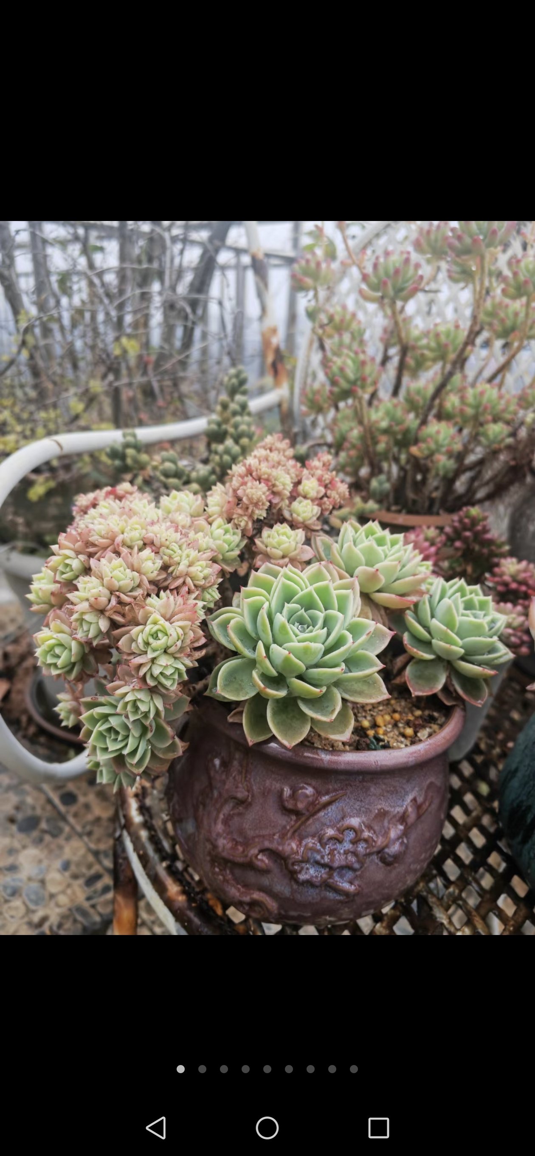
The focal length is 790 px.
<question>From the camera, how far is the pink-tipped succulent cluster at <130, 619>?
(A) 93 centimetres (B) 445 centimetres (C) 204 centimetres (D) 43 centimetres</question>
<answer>(D)</answer>
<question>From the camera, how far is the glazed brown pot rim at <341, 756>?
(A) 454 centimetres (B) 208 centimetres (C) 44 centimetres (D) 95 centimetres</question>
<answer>(C)</answer>
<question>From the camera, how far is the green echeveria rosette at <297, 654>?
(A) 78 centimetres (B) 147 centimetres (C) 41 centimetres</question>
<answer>(C)</answer>
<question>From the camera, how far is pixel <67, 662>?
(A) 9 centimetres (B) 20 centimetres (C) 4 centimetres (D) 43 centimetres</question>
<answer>(D)</answer>
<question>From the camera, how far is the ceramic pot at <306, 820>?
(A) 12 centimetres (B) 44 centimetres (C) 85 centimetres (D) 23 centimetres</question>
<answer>(B)</answer>
